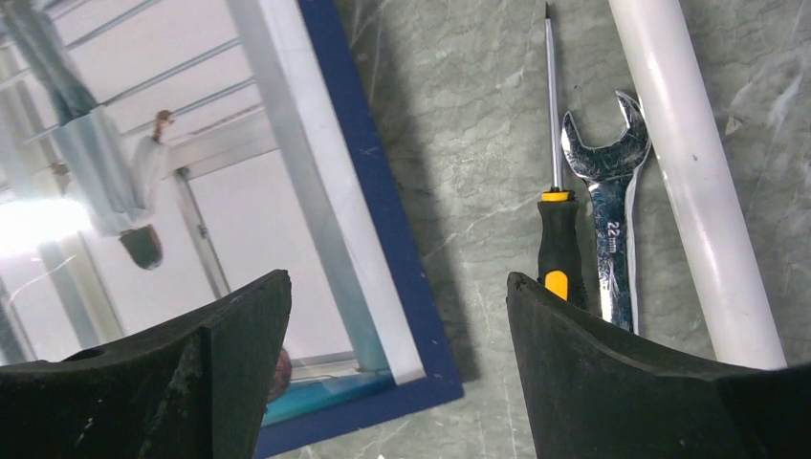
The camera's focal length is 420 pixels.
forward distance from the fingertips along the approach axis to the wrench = 0.08 m
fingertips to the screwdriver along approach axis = 0.05 m
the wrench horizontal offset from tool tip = 0.11 m right
